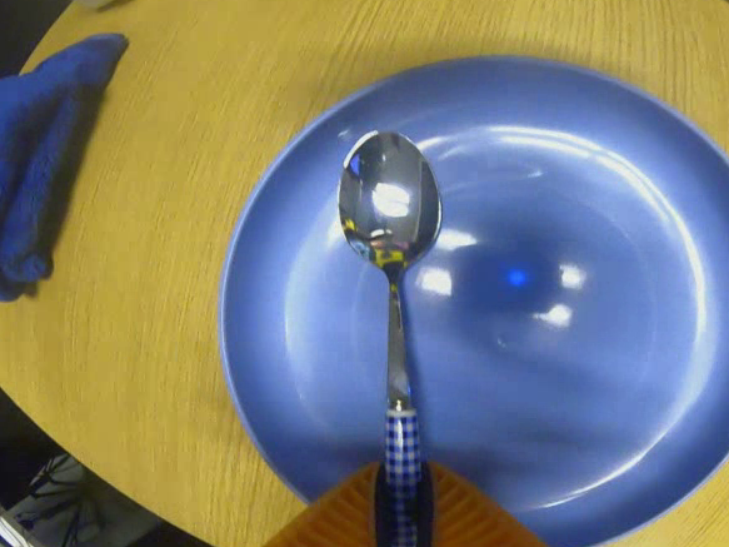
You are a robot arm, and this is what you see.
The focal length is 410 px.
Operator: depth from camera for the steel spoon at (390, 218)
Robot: 141 mm
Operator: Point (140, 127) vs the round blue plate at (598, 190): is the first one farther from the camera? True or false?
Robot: True
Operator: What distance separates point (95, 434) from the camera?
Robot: 205 mm
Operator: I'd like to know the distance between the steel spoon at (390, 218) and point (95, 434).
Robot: 241 mm
